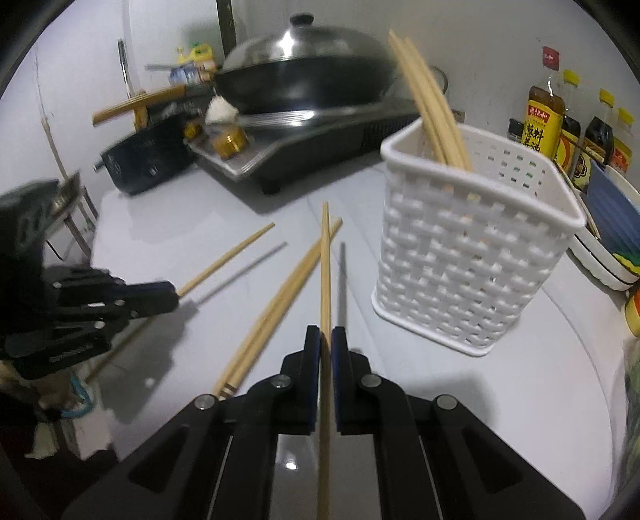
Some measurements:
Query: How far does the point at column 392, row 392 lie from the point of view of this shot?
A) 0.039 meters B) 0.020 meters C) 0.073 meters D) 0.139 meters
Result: C
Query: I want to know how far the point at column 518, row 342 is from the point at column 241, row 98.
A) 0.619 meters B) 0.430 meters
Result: B
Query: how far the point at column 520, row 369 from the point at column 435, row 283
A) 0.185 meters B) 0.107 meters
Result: B
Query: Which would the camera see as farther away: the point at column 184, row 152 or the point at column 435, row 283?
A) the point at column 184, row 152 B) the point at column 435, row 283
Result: A
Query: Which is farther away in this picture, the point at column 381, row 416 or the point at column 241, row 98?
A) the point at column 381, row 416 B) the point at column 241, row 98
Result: B
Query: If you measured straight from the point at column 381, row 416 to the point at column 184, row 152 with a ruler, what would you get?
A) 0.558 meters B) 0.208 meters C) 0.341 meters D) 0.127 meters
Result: A
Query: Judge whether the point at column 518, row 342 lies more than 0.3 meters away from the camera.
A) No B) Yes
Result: A
